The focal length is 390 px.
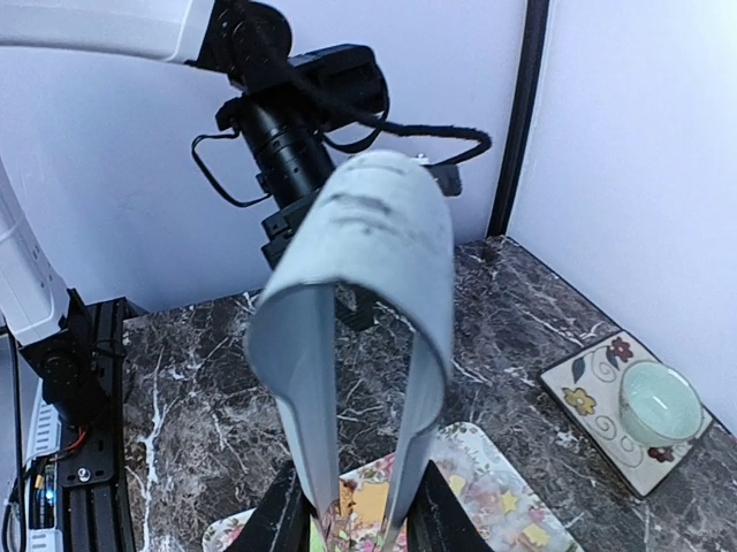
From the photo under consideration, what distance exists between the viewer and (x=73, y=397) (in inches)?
12.15

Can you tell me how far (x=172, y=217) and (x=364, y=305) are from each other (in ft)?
1.237

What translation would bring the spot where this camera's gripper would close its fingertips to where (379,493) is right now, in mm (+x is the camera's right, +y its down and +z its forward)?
(19, 143, 225)

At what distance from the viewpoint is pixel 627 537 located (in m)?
0.276

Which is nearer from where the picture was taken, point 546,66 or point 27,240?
point 27,240

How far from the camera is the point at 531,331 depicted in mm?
532

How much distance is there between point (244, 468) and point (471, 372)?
28.9 centimetres

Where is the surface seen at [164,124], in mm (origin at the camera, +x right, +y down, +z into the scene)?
(-249, -196, 440)

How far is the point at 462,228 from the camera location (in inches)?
30.10

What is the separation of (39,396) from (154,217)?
0.963 ft

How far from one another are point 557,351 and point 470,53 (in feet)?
1.605

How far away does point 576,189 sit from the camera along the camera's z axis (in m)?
0.606

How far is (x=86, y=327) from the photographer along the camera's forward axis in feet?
1.073

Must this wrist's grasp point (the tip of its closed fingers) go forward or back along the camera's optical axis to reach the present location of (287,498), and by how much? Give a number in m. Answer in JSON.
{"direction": "back", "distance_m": 0.020}

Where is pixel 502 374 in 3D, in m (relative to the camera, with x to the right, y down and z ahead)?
(0.183, 0.123, 0.466)

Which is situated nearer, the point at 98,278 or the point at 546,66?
the point at 98,278

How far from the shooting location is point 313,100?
0.289 metres

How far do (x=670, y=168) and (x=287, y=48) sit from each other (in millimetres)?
533

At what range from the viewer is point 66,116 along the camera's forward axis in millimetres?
373

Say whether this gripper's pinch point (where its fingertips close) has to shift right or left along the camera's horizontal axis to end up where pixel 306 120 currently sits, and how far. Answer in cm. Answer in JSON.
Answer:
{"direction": "left", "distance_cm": 4.0}

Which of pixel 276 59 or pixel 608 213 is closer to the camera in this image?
pixel 276 59

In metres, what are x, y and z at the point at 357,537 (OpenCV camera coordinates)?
(0.000, 0.229, 0.295)

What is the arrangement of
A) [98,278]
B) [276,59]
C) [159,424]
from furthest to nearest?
[98,278] > [159,424] > [276,59]

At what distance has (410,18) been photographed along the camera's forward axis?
0.495 meters

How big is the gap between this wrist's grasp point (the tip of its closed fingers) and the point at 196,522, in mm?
306

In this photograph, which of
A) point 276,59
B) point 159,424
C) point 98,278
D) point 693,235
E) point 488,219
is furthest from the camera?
point 488,219

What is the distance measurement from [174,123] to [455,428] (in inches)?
19.54
